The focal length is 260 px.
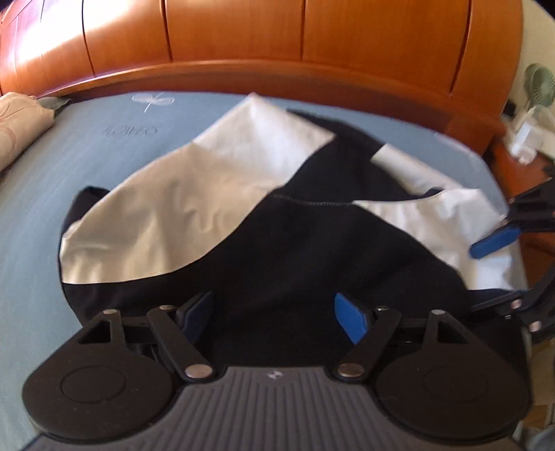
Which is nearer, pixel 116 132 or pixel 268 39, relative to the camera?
pixel 268 39

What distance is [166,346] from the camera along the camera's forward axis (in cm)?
6.8

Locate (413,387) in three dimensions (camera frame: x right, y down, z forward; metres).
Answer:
(0.033, 0.037, 0.048)

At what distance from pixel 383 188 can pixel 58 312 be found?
37.4 cm

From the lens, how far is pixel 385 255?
173 millimetres

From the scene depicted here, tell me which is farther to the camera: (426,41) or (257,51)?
(257,51)

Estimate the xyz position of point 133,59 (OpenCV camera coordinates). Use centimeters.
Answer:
(-32.1, -40.1, 43.0)

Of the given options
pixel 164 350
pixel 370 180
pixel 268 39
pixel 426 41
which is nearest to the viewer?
pixel 164 350

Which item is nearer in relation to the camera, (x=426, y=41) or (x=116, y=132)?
(x=426, y=41)

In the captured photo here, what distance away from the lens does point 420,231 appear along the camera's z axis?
0.18 meters

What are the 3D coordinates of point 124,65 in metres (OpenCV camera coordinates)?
(-0.356, -0.402, 0.444)

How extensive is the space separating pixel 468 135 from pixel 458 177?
0.13 m

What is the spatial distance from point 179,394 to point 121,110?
61.9 cm

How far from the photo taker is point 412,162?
237 millimetres

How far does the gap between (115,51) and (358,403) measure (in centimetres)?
71.8

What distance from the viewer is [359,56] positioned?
0.34m

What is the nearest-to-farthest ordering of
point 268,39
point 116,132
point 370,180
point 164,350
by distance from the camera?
point 164,350
point 370,180
point 268,39
point 116,132

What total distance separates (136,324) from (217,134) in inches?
7.13

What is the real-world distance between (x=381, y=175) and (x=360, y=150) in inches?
1.31

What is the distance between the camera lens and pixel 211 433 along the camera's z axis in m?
0.04

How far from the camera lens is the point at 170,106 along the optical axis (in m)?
0.45

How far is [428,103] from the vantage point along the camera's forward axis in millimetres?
340

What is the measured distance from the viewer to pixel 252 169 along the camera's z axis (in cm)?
21.0
